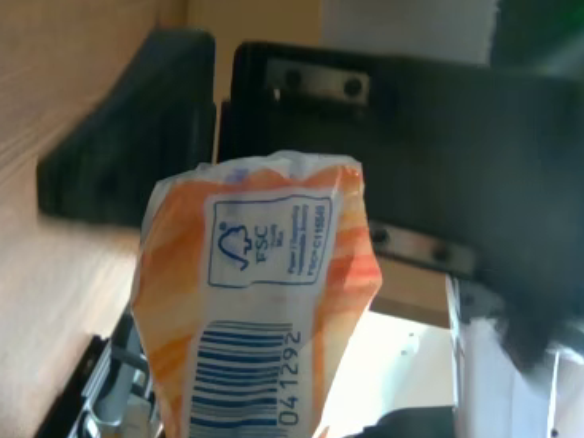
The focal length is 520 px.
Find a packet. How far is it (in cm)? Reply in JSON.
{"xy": [258, 282], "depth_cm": 6.9}
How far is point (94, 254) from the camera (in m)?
0.584
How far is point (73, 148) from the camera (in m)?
0.113
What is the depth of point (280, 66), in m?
0.158
